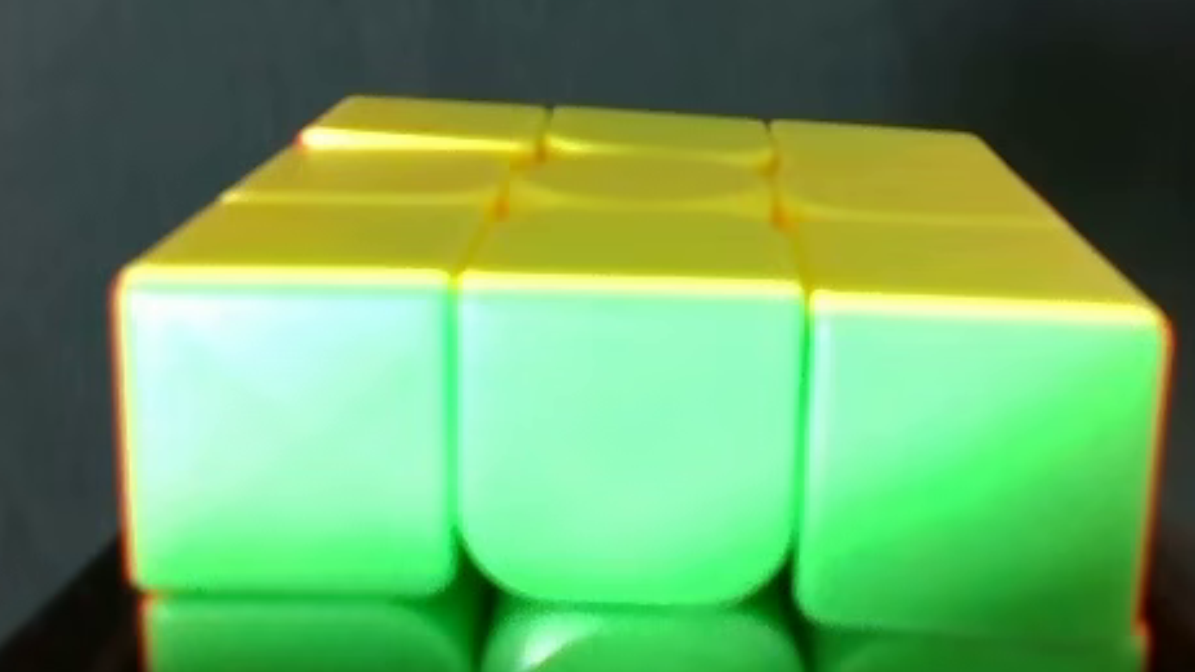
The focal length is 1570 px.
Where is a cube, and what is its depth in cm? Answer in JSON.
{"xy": [283, 329], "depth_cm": 8.4}
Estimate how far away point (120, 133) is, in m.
0.30
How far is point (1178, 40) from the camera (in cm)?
28.6
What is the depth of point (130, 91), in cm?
30.0
